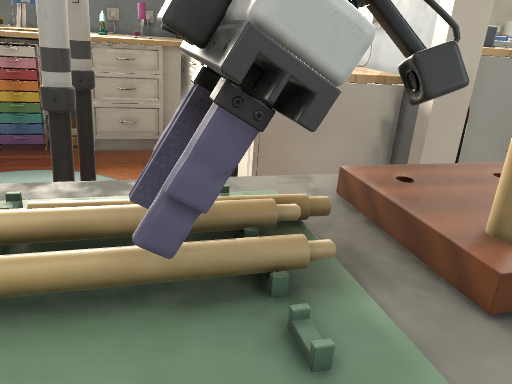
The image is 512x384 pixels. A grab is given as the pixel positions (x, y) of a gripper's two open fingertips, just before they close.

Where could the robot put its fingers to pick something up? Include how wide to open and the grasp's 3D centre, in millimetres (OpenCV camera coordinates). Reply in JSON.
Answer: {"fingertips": [[274, 346], [340, 338]], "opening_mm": 33, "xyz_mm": [25, 72, 209]}

